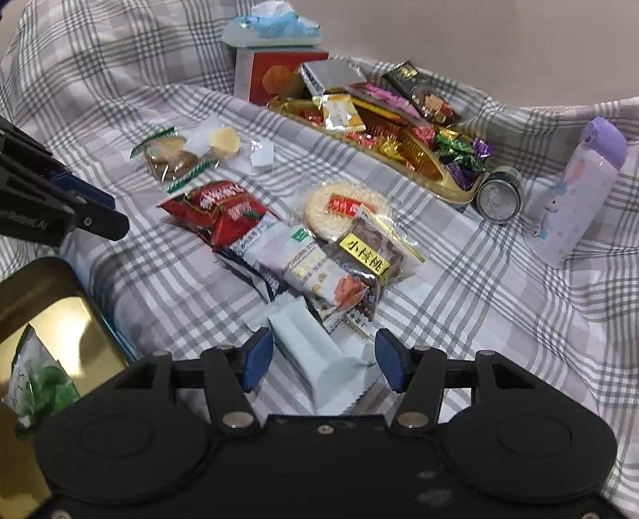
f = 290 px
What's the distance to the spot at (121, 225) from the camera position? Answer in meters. Depth: 0.150 meters.
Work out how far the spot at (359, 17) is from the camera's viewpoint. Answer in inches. Depth: 15.8 inches.
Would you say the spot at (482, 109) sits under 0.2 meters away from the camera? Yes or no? no
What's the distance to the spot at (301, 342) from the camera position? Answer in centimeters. Looks like 15.0 centimeters.
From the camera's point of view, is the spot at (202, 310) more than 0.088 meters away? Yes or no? yes
